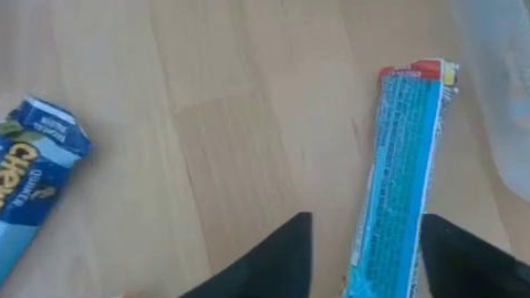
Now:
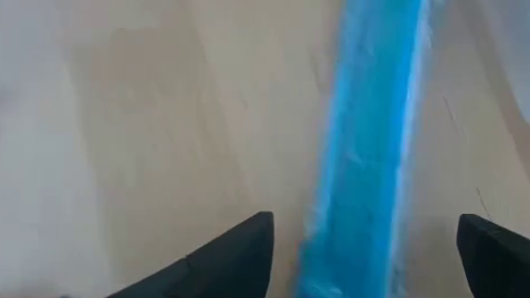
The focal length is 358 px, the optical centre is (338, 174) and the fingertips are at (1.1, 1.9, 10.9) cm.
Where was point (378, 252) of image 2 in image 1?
[402, 271]
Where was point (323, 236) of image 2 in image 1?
[364, 260]
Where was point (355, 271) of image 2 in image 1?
[386, 284]
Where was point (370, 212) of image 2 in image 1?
[398, 246]
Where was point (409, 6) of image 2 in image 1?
[429, 102]
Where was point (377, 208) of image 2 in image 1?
[403, 244]
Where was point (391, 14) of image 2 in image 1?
[416, 107]
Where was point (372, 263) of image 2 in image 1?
[397, 278]
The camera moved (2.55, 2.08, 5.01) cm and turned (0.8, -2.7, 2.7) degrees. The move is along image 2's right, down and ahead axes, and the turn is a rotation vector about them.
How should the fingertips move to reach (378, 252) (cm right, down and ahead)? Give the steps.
Same point in image 1: (402, 271)
Lens distortion: small
Without the rotation = (402, 271) rotated by (-0.8, 2.7, -2.7) degrees = (425, 274)
Parallax in x = 425 - 378 = 47 px
Pixels from centre = 425 - 338 = 87 px
Depth = (focal length * move right - pixels from centre * move ahead) / parallax = (358 * 2.55 - 87 * 5.01) / 47 = (912.9 - 435.87) / 47 = 477.03 / 47 = 10.1 cm
Right of the camera = (x - centre x) * depth / focal length = (378 - 338) * 10.1 / 358 = 1.1 cm
Down from the camera = (y - centre y) * depth / focal length = (252 - 174) * 10.1 / 358 = 2.2 cm
From the fingertips = (right, down, depth) - fingertips = (1.1, 2.2, 10.1) - (1.1, 1.9, 10.9) = (0.0, 0.3, -0.8) cm
Between the fingers? yes
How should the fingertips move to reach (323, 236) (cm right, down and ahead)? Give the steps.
Same point in image 1: (364, 260)
Lens distortion: small
Without the rotation = (364, 260) rotated by (-0.8, 2.7, -2.7) degrees = (385, 264)
Parallax in x = 385 - 323 = 62 px
Pixels from centre = 385 - 338 = 47 px
Depth = (focal length * move right - pixels from centre * move ahead) / parallax = (358 * 2.55 - 47 * 5.01) / 62 = (912.9 - 235.47) / 62 = 677.43 / 62 = 10.9 cm
Right of the camera = (x - centre x) * depth / focal length = (323 - 338) * 10.9 / 358 = -0.5 cm
Down from the camera = (y - centre y) * depth / focal length = (236 - 174) * 10.9 / 358 = 1.9 cm
From the fingertips = (right, down, depth) - fingertips = (-0.5, 1.9, 10.9) - (1.1, 1.9, 10.9) = (-1.6, 0.0, 0.0) cm
Between the fingers? yes
